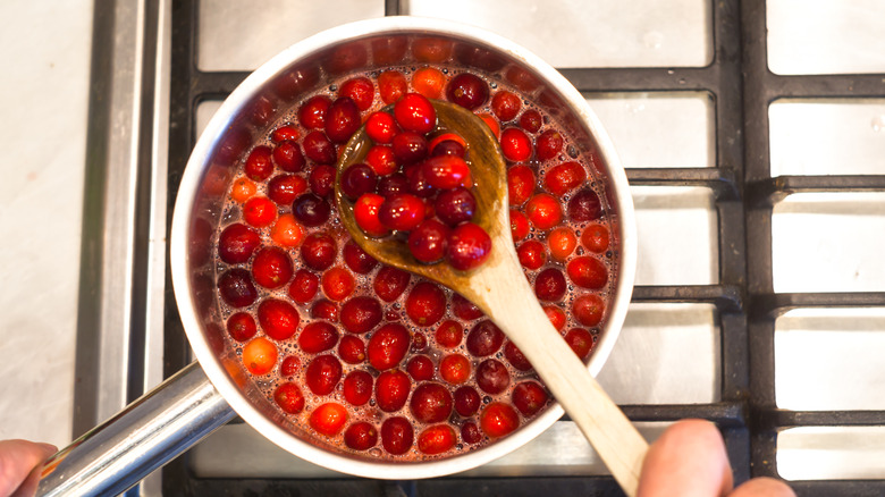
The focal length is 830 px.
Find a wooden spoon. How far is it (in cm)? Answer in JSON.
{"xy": [508, 295], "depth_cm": 32.6}
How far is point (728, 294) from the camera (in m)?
0.392
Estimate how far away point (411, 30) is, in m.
0.340
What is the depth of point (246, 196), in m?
0.382
